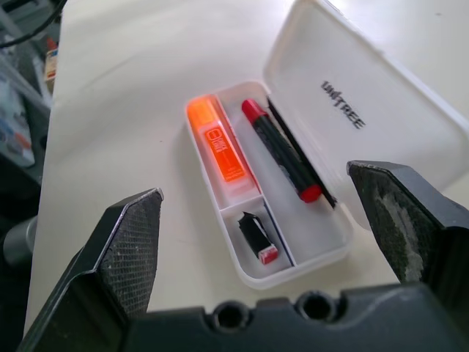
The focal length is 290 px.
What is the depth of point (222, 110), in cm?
28.2
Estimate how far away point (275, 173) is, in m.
0.247
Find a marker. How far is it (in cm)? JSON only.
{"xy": [283, 151], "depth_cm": 23.7}
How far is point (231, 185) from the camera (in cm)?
23.3
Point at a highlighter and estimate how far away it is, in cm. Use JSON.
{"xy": [216, 143], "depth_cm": 25.4}
